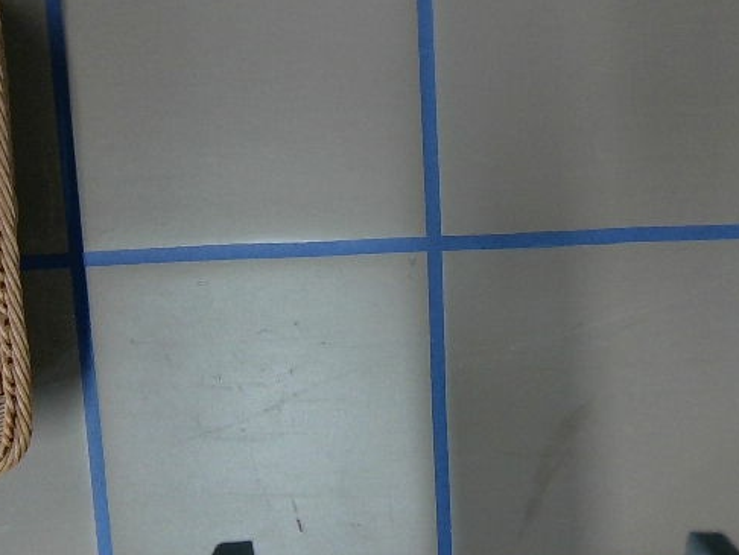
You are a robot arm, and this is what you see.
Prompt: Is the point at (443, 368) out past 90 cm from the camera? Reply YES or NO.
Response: NO.

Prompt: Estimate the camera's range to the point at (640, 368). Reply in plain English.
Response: 47.0 cm.

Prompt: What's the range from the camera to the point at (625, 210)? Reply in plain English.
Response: Close to 46.2 cm.

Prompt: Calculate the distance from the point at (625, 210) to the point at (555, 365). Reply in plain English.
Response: roughly 11.4 cm

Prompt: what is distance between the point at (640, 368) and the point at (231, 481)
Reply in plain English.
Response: Somewhere around 29.4 cm.

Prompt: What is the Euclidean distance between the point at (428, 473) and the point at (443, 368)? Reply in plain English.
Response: My estimate is 7.5 cm.

